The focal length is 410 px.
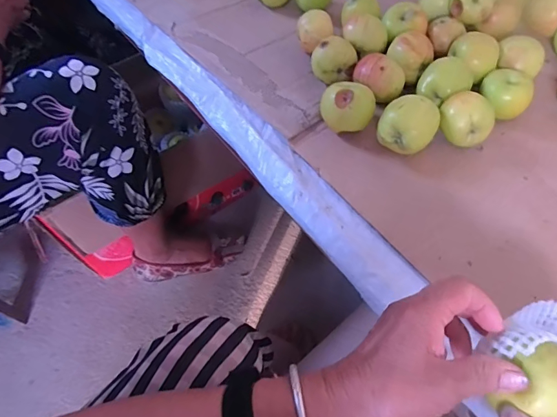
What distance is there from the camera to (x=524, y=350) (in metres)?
0.26

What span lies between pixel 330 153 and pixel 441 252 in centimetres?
17.8

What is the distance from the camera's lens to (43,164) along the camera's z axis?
22.59 inches

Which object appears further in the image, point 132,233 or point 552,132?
point 132,233

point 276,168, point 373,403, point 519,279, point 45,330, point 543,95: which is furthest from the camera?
point 45,330

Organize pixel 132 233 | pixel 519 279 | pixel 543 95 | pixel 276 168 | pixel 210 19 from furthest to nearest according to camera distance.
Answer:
1. pixel 132 233
2. pixel 210 19
3. pixel 543 95
4. pixel 276 168
5. pixel 519 279

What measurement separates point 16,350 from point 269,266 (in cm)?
52.2

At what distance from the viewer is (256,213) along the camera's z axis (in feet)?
3.18

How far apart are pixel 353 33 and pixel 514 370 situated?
45.4 cm

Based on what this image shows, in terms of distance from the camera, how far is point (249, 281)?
884 mm

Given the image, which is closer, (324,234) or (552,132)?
(324,234)

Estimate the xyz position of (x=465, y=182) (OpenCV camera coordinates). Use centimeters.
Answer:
(22.2, -3.1, 47.3)

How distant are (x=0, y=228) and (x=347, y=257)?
0.52 m

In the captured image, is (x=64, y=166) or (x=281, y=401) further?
(x=64, y=166)

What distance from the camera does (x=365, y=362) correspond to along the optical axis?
26.2cm

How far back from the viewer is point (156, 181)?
26.54 inches

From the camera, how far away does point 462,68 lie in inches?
20.00

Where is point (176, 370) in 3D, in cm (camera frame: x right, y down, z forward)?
(-7.7, 12.5, 32.2)

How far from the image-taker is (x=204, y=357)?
32.7cm

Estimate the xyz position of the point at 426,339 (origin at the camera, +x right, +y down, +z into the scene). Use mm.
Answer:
(96, 84, 256)

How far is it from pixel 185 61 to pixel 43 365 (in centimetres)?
65.3

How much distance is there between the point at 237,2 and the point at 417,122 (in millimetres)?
413

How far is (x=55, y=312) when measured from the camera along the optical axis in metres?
0.90
